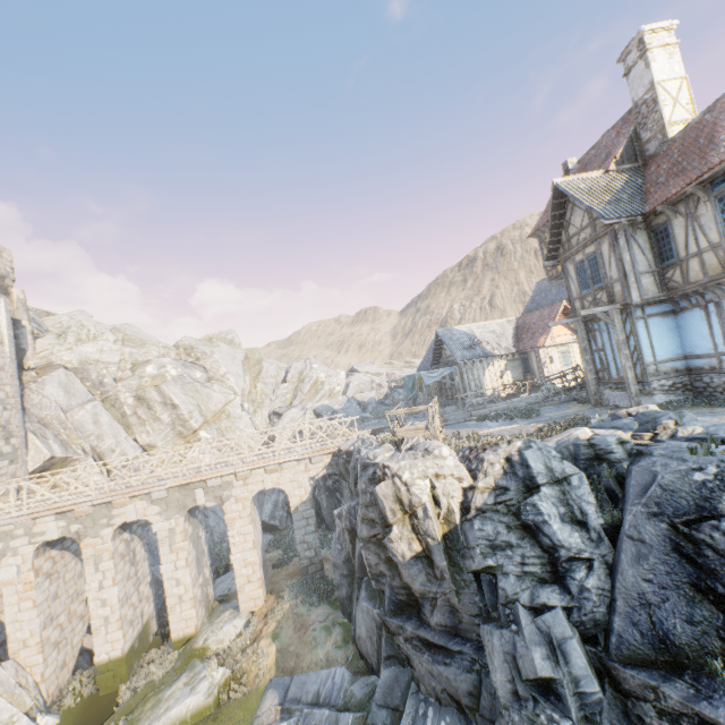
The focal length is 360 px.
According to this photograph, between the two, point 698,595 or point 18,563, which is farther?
point 18,563

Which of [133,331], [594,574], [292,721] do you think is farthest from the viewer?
[133,331]

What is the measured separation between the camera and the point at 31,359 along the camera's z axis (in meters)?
26.8

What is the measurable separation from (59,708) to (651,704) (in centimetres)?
2148

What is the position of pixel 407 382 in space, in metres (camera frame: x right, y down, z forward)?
(3.70, 1.64, 29.97)

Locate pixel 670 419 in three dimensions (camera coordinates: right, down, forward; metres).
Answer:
(7.90, 1.47, 9.31)

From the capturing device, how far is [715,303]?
472 inches

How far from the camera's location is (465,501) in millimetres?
9852

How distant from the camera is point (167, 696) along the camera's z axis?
12.8 meters

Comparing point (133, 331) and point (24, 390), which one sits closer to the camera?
point (24, 390)

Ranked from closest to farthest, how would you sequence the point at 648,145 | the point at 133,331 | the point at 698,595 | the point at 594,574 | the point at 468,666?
the point at 698,595
the point at 594,574
the point at 468,666
the point at 648,145
the point at 133,331

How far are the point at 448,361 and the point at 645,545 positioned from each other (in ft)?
77.8

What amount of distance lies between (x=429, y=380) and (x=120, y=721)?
76.4 ft

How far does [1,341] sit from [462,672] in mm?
27501

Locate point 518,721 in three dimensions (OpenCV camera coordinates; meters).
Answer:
(3.16, 7.28, 7.36)

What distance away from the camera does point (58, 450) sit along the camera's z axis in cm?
2359

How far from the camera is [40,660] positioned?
15133 mm

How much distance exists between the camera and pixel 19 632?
15086 millimetres

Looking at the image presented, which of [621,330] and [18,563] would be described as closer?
[621,330]

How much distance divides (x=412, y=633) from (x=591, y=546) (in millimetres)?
5468

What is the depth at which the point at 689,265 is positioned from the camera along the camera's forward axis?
12.1m

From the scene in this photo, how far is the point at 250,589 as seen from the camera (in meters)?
17.1

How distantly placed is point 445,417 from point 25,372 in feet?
95.8
